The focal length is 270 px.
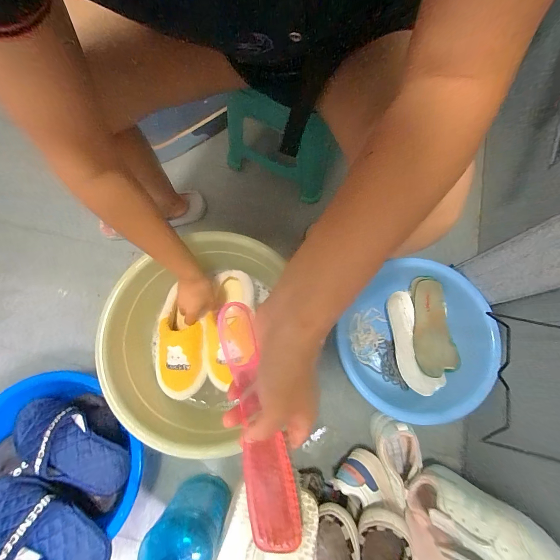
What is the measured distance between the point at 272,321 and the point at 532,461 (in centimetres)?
53.9

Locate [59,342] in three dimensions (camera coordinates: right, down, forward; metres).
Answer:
(-0.524, 0.149, 0.650)

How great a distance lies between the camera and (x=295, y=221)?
0.737 meters

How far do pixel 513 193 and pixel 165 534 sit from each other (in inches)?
38.75

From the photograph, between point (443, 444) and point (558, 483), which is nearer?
point (558, 483)

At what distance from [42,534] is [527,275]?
96.2cm

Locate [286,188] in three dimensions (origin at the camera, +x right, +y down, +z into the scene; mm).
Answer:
(18, -248, 744)

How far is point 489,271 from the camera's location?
545 mm

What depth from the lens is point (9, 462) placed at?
531 millimetres

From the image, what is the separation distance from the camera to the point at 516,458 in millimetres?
458

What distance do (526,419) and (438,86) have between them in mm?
525

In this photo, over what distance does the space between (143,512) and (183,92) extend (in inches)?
31.07

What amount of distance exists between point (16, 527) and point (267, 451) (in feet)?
1.891

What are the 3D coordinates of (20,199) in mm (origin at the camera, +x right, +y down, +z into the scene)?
(-696, -214, 731)

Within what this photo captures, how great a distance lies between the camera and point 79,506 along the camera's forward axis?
0.493 metres

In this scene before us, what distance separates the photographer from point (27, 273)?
687 mm

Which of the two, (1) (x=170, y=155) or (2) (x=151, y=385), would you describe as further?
(1) (x=170, y=155)

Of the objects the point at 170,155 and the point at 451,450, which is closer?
the point at 451,450

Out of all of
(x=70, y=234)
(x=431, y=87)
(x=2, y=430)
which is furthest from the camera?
(x=70, y=234)

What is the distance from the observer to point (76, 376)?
604 millimetres

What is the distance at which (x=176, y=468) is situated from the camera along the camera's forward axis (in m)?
0.611

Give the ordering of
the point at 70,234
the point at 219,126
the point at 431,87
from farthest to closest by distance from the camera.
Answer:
the point at 219,126, the point at 70,234, the point at 431,87

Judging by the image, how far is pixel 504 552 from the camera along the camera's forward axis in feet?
1.292
